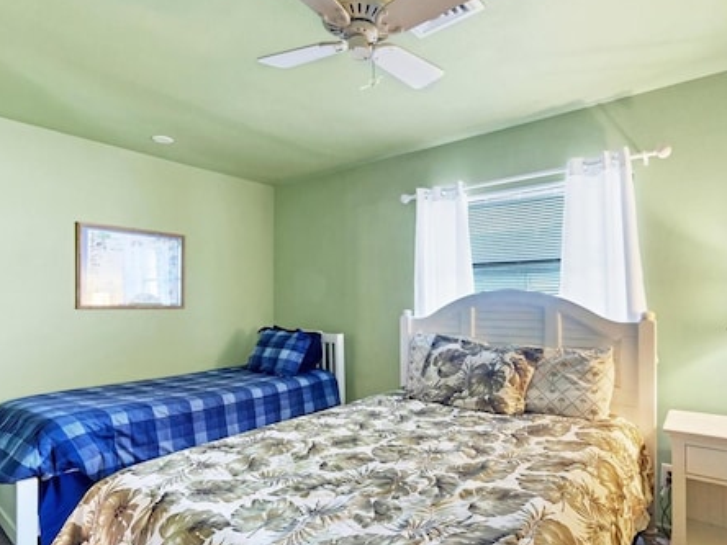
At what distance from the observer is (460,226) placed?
328 centimetres

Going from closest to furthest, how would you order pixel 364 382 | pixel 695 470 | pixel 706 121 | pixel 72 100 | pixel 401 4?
pixel 401 4, pixel 695 470, pixel 706 121, pixel 72 100, pixel 364 382

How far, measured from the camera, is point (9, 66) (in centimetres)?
252

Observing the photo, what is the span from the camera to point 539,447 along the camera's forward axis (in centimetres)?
185

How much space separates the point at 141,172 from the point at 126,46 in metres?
1.78

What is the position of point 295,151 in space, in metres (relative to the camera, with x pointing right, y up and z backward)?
(-0.52, 0.94, -3.76)

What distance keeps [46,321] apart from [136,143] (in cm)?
144

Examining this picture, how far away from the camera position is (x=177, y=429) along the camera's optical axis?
283 centimetres

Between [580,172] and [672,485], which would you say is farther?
[580,172]

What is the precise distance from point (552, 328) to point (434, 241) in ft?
3.51

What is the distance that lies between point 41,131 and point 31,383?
1731mm

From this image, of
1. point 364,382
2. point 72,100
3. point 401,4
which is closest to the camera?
point 401,4

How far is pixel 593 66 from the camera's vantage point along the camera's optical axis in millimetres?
2355

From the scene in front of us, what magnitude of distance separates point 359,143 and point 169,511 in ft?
9.19

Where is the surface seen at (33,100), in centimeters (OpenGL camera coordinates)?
(-194, 101, -293)

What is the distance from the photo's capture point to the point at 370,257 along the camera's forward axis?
392 centimetres

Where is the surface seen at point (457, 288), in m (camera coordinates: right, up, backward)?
(0.68, -0.12, -3.27)

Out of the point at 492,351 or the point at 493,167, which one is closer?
the point at 492,351

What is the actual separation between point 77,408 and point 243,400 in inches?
37.8

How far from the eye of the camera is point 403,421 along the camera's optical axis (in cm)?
230

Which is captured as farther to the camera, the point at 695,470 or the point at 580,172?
the point at 580,172

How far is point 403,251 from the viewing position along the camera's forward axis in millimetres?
3706

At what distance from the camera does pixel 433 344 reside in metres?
2.93
